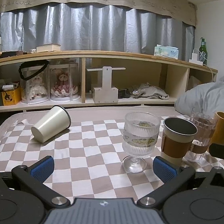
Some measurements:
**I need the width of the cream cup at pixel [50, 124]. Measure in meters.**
0.067 meters

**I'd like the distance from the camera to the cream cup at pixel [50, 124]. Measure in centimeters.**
40.2 centimeters

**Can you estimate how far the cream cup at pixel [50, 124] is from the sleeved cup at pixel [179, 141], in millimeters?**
329 millimeters

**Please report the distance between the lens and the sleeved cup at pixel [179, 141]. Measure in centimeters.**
28.4 centimeters

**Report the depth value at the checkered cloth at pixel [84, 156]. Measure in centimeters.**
36.1 centimeters

